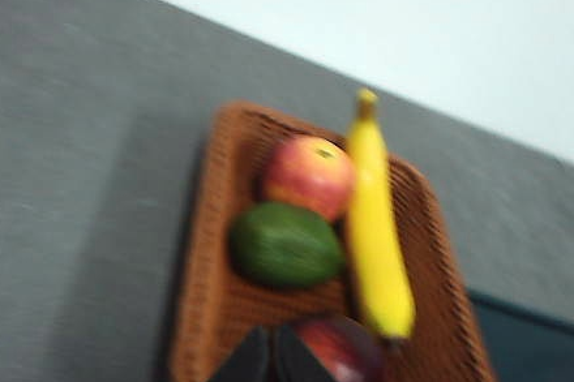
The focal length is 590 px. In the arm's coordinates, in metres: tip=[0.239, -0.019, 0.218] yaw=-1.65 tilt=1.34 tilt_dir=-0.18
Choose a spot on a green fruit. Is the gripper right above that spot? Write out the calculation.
Green fruit: pixel (287, 247)
Where the gripper would land: below the image
Gap right in the image ≈ 0.065 m
Gap up in the image ≈ 0.211 m
Image right, in the arm's axes = (cos(yaw), sin(yaw)) = (cos(-1.65), sin(-1.65)) = (-0.079, -0.997)
Image up, in the arm's axes = (-sin(yaw), cos(yaw)) = (0.997, -0.079)
Move = gap right × image right + gap up × image up = 0.065 × (-0.079, -0.997) + 0.211 × (0.997, -0.079) = (0.205, -0.081) m
Goal = tip + move = (0.239, -0.019) + (0.205, -0.081) = (0.444, -0.100) m
Length of the move = √(0.205² + (-0.081)²) = 0.220 m
Lined up (within 0.02 m)? 0.220 ≥ 0.02, so no
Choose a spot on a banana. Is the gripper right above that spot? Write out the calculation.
Banana: pixel (378, 230)
Where the gripper would land: below the image
Gap right in the image ≈ 0.137 m
Gap up in the image ≈ 0.260 m
Image right, in the arm's axes = (cos(yaw), sin(yaw)) = (cos(-1.65), sin(-1.65)) = (-0.079, -0.997)
Image up, in the arm's axes = (-sin(yaw), cos(yaw)) = (0.997, -0.079)
Move = gap right × image right + gap up × image up = 0.137 × (-0.079, -0.997) + 0.260 × (0.997, -0.079) = (0.248, -0.157) m
Goal = tip + move = (0.239, -0.019) + (0.248, -0.157) = (0.487, -0.176) m
Length of the move = √(0.248² + (-0.157)²) = 0.294 m
Lined up (within 0.02 m)? 0.294 ≥ 0.02, so no
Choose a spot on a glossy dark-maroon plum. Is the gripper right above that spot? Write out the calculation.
Glossy dark-maroon plum: pixel (341, 352)
Where the gripper would land: below the image
Gap right in the image ≈ 0.092 m
Gap up in the image ≈ 0.131 m
Image right, in the arm's axes = (cos(yaw), sin(yaw)) = (cos(-1.65), sin(-1.65)) = (-0.079, -0.997)
Image up, in the arm's axes = (-sin(yaw), cos(yaw)) = (0.997, -0.079)
Move = gap right × image right + gap up × image up = 0.092 × (-0.079, -0.997) + 0.131 × (0.997, -0.079) = (0.123, -0.102) m
Goal = tip + move = (0.239, -0.019) + (0.123, -0.102) = (0.362, -0.121) m
Length of the move = √(0.123² + (-0.102)²) = 0.160 m
Lined up (within 0.02 m)? 0.160 ≥ 0.02, so no
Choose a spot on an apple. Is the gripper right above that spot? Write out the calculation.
Apple: pixel (308, 176)
Where the gripper would land: below the image
Gap right in the image ≈ 0.073 m
Gap up in the image ≈ 0.271 m
Image right, in the arm's axes = (cos(yaw), sin(yaw)) = (cos(-1.65), sin(-1.65)) = (-0.079, -0.997)
Image up, in the arm's axes = (-sin(yaw), cos(yaw)) = (0.997, -0.079)
Move = gap right × image right + gap up × image up = 0.073 × (-0.079, -0.997) + 0.271 × (0.997, -0.079) = (0.264, -0.094) m
Goal = tip + move = (0.239, -0.019) + (0.264, -0.094) = (0.503, -0.113) m
Length of the move = √(0.264² + (-0.094)²) = 0.280 m
Lined up (within 0.02 m)? 0.280 ≥ 0.02, so no
